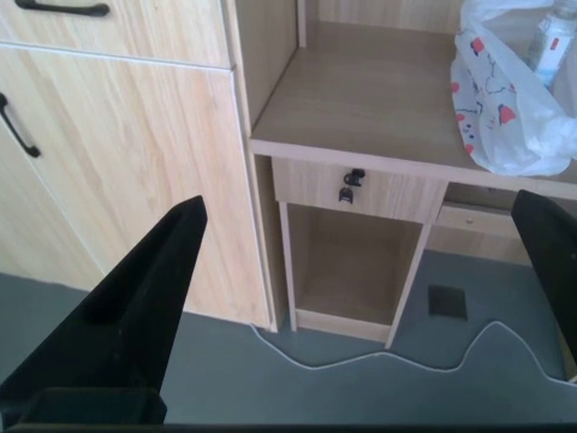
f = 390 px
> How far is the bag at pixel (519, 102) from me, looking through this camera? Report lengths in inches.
17.9 inches.
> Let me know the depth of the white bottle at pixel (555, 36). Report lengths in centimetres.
50.2 centimetres.
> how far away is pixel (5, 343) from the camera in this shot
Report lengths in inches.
40.5 inches.
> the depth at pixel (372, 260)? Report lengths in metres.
1.028 metres.
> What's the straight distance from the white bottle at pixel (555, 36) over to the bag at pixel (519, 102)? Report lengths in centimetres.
14.0 centimetres.
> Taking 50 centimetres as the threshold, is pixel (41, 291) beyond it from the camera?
Yes.
